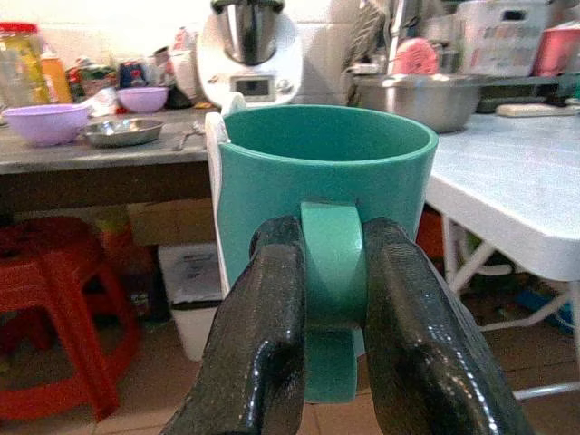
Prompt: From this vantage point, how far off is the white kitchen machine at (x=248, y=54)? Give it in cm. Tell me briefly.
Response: Around 99.7 cm.

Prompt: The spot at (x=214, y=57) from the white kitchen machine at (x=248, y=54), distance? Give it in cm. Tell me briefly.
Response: roughly 10.1 cm

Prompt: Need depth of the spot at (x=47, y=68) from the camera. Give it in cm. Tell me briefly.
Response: Roughly 99.0 cm.

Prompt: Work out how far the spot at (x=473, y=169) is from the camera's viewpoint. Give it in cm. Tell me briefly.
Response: Maybe 46.4 cm.

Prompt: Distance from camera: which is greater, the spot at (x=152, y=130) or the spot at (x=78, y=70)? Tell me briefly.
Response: the spot at (x=78, y=70)

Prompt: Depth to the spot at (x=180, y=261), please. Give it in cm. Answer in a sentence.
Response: I'd estimate 118.5 cm.

